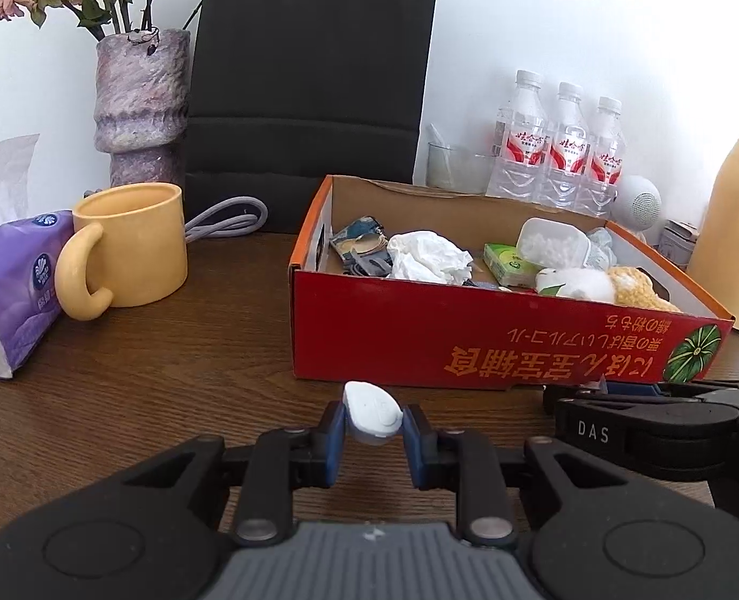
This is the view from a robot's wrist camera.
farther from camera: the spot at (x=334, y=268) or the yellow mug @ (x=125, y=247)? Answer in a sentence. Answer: The spot at (x=334, y=268) is the more distant one.
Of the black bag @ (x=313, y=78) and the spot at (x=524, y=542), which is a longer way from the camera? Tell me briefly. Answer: Farther: the black bag @ (x=313, y=78)
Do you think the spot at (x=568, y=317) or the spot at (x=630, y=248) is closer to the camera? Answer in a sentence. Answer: The spot at (x=568, y=317) is closer to the camera.
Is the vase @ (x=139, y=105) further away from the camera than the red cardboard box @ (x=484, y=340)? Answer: Yes.
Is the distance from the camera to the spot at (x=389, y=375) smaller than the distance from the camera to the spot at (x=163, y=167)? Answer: Yes.
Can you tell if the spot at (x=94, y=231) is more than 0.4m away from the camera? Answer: No.
